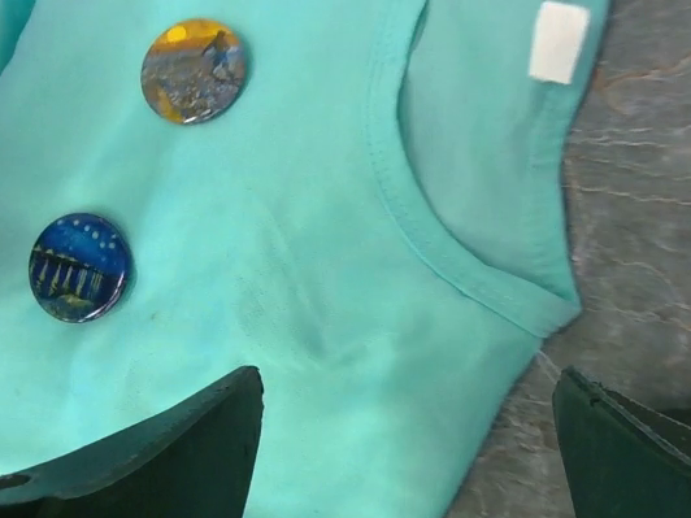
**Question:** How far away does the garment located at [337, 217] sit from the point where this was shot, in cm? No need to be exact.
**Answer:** 21 centimetres

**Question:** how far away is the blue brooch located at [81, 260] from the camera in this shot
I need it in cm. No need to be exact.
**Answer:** 22 centimetres

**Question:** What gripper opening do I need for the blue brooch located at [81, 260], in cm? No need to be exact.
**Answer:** 4 centimetres

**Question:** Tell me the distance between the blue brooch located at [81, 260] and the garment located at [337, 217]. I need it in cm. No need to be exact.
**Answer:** 10 centimetres

